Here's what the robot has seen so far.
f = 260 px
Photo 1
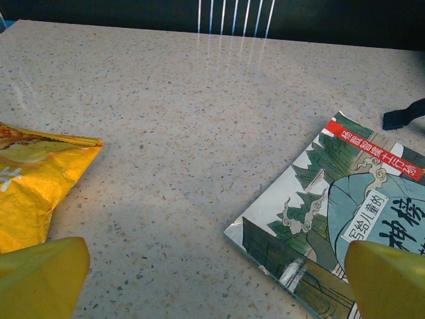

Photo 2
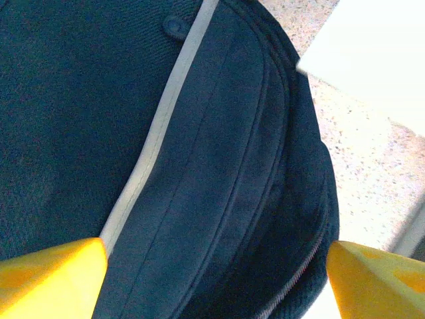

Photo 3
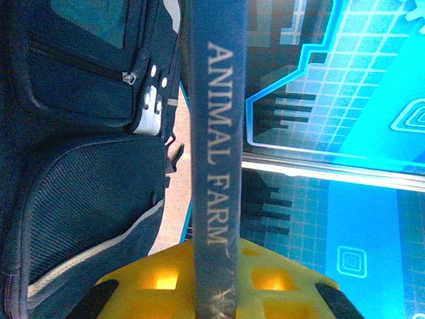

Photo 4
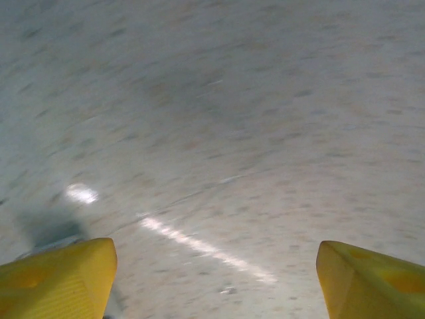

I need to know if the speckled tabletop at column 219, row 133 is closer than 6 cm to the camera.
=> No
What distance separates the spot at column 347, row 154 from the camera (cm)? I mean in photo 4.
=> 14
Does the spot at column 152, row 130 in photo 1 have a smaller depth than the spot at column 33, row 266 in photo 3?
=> No
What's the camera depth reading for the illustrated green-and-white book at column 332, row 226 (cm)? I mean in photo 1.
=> 18
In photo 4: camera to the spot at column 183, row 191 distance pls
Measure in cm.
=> 13
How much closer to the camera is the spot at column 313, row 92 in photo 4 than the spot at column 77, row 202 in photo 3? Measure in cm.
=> 7
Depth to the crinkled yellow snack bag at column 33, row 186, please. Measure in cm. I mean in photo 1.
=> 15
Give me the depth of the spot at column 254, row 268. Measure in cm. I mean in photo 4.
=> 15
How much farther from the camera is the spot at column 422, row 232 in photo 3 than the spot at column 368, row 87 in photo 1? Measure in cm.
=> 39
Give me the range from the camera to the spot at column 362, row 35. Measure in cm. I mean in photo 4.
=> 13
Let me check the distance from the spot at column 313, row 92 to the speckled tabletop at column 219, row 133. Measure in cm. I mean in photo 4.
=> 5
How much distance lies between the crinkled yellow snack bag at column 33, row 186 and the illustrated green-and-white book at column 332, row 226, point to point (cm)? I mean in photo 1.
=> 20
